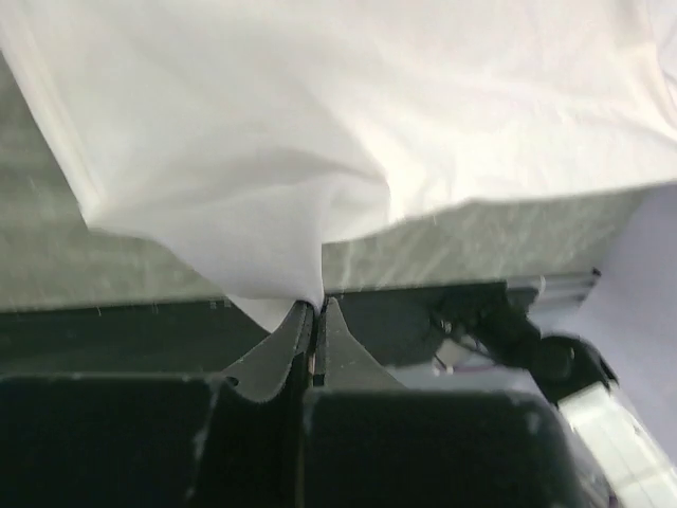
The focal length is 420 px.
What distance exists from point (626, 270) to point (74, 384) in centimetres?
78.5

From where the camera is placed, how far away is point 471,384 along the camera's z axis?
2.182 ft

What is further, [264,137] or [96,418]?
[264,137]

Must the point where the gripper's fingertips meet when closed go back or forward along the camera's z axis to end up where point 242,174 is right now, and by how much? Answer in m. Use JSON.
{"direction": "forward", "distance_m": 0.092}

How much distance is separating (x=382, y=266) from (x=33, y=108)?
275 millimetres

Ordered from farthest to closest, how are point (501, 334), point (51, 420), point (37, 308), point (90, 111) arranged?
1. point (501, 334)
2. point (37, 308)
3. point (90, 111)
4. point (51, 420)

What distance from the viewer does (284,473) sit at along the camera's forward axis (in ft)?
0.207

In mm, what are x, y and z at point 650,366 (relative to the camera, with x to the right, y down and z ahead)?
(481, 169, 630)

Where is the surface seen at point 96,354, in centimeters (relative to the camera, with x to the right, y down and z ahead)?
(-16.1, 6.5, 27.5)

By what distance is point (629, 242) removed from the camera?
0.643m

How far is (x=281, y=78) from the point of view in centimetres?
23.3

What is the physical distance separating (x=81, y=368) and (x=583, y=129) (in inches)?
17.78

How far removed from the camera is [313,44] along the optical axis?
0.232 m

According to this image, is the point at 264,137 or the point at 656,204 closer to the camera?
the point at 264,137

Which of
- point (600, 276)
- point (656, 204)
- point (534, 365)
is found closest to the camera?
point (534, 365)

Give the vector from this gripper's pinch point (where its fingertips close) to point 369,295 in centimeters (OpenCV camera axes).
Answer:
(3.7, 1.9, 24.3)

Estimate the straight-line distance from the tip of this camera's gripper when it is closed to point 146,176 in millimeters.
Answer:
132

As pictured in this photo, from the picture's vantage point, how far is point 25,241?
217 millimetres

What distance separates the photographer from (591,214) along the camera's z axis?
0.539m

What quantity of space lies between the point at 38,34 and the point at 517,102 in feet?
1.039

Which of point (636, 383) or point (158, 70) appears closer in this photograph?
point (158, 70)

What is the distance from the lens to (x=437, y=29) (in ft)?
0.868

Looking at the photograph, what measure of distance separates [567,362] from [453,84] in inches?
12.08

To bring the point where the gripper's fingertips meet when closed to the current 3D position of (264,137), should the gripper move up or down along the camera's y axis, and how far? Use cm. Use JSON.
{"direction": "up", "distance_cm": 8.8}

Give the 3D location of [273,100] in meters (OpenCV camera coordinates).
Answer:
(-0.036, -0.090, 0.236)

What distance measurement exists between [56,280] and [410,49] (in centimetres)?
25.7

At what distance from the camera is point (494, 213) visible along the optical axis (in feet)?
1.382
